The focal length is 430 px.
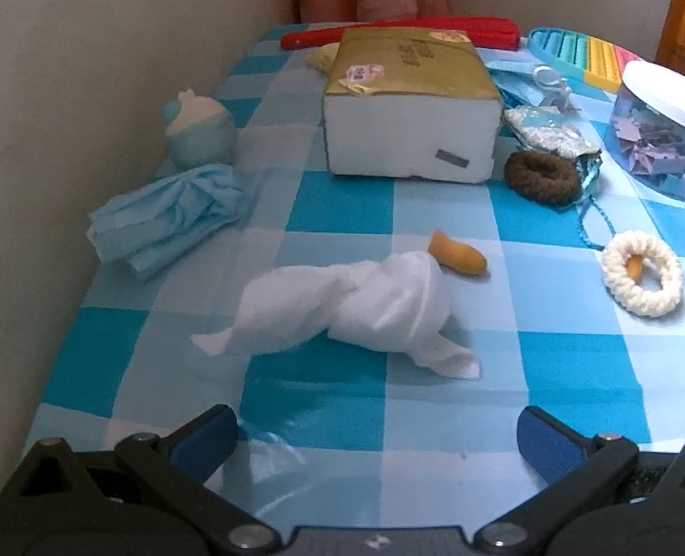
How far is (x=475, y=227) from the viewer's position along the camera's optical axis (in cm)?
22.0

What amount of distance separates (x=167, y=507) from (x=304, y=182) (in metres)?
0.210

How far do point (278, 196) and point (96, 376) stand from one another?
13.9cm

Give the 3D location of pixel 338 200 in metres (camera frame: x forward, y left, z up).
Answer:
(0.239, 0.002, 0.044)

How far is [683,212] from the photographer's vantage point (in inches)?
9.07

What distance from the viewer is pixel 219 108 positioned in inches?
9.69

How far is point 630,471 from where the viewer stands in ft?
0.236

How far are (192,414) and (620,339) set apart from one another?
18.9 cm

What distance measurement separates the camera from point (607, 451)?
77mm

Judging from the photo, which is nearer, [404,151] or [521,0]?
[404,151]

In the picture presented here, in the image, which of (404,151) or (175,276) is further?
(404,151)

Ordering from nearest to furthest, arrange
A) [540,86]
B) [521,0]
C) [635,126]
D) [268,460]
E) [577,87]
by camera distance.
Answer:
[268,460] < [635,126] < [540,86] < [577,87] < [521,0]

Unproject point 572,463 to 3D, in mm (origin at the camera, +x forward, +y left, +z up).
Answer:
(93, -60, -48)

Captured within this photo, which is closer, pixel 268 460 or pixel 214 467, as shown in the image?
pixel 214 467

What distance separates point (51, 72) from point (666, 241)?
0.355 m

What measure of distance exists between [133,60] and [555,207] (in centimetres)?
27.9

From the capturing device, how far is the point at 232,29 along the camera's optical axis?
0.379m

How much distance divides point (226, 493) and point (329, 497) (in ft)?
0.122

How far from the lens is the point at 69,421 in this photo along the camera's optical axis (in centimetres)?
15.4

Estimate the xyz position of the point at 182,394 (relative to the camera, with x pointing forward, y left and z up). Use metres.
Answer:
(0.163, 0.066, -0.046)

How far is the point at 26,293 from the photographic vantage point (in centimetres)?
16.3

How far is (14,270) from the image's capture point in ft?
0.507

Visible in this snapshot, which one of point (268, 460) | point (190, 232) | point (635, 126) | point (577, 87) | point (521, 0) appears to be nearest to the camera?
point (268, 460)
